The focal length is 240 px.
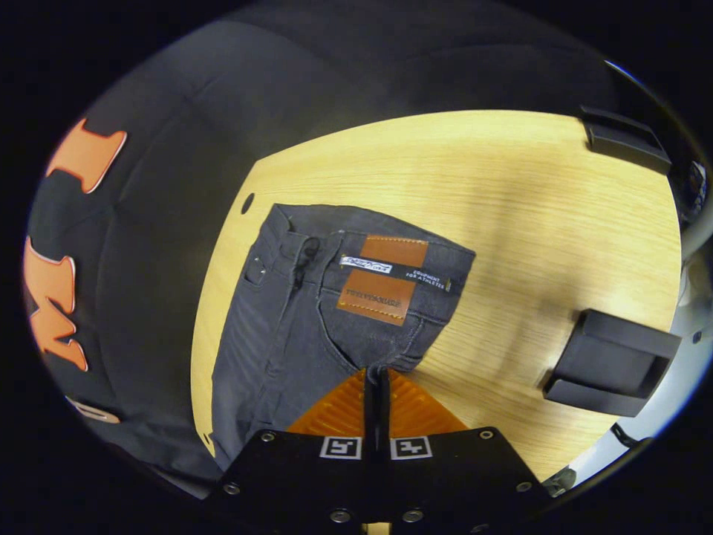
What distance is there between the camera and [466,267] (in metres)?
0.139

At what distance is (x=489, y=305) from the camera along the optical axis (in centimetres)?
12.3

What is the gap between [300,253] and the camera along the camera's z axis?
226 mm

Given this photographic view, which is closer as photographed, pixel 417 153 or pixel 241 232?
pixel 417 153

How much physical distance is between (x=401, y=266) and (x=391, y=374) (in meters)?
0.081

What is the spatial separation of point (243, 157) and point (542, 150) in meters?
0.662

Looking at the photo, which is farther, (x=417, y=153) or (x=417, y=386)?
(x=417, y=153)

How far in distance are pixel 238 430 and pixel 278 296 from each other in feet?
0.892

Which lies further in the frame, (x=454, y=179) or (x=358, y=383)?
(x=454, y=179)

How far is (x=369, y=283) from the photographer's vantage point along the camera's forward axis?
0.172 m

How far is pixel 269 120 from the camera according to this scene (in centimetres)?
49.7

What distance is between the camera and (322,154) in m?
0.313

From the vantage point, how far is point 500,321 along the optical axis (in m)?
0.116

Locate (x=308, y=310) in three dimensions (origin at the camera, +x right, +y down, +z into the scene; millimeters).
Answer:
(-44, 45, 211)

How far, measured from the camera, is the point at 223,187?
523 millimetres

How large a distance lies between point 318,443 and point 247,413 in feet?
0.927

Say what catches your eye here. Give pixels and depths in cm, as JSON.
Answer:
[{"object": "dark jeans", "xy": [312, 311], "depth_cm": 20.7}, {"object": "pale wood-grain bench", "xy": [527, 216], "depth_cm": 12.0}]

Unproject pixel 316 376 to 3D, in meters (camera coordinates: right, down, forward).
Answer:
(-0.036, 0.106, 0.184)
